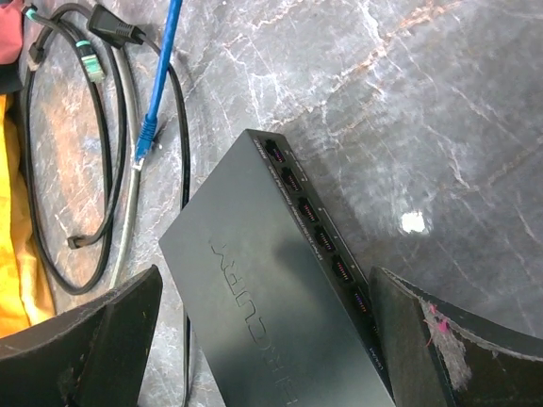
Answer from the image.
Tell me which is closer to the gripper: the plug @ (105,24) or the yellow cloth @ (10,296). the plug
